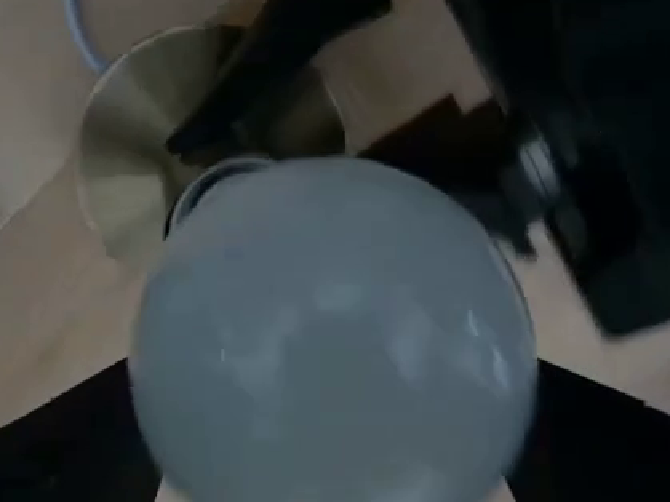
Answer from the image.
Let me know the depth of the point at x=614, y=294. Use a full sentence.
The estimated depth of the point at x=614, y=294 from the camera is 14.5 centimeters.

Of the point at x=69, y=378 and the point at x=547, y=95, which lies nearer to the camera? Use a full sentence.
Between the point at x=69, y=378 and the point at x=547, y=95, the one closer to the camera is the point at x=547, y=95.

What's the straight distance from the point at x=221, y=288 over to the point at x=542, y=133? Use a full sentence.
The distance from the point at x=221, y=288 to the point at x=542, y=133 is 9.8 centimeters.

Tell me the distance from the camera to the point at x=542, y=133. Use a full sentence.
The camera sees the point at x=542, y=133 at a depth of 13.5 centimeters.

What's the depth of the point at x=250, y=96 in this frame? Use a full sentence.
Relative to the camera, the point at x=250, y=96 sits at a depth of 12.8 centimeters.

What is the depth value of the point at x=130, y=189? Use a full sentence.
Relative to the camera, the point at x=130, y=189 sits at a depth of 18.5 centimeters.

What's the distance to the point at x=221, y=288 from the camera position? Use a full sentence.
The point at x=221, y=288 has a depth from the camera of 7.1 centimeters.

